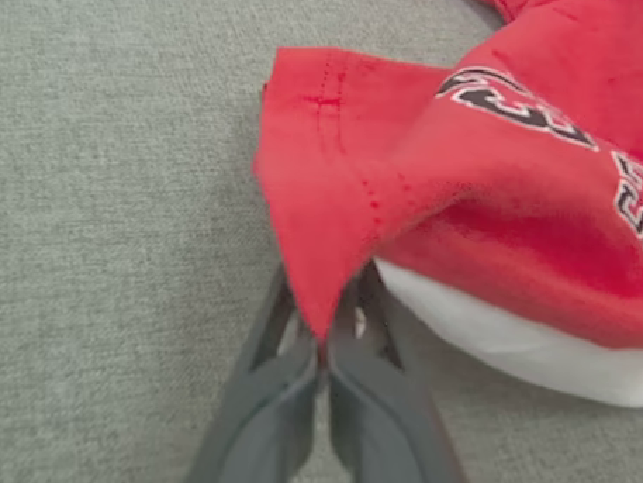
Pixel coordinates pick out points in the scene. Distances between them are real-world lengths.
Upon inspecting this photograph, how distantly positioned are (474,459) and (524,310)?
32mm

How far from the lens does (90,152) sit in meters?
0.160

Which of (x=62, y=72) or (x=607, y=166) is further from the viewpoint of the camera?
(x=62, y=72)

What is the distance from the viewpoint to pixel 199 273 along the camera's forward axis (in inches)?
5.86

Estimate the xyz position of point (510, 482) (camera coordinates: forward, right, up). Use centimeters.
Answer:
(14.4, 3.8, -4.9)

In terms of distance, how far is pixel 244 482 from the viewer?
0.218 ft

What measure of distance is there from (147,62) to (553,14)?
12.0cm

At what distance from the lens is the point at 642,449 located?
0.516 ft

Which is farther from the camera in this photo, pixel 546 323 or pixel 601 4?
pixel 601 4

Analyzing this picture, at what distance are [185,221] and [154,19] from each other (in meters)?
0.075

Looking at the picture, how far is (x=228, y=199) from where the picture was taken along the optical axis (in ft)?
0.533

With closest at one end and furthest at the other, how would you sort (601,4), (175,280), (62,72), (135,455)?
(135,455)
(175,280)
(62,72)
(601,4)

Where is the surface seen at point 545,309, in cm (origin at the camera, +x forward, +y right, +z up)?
(13.8, 4.4, -1.3)

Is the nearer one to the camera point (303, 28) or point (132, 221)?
point (132, 221)

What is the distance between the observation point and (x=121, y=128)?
16.7cm

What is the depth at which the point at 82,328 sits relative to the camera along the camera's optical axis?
5.34 inches

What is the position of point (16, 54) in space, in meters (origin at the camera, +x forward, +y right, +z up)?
(0.174, -0.079, 0.048)

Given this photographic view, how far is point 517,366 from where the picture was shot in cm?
14.8

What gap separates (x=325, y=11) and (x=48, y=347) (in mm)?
142

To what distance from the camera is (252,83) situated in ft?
0.625

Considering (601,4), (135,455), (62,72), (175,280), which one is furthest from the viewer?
(601,4)
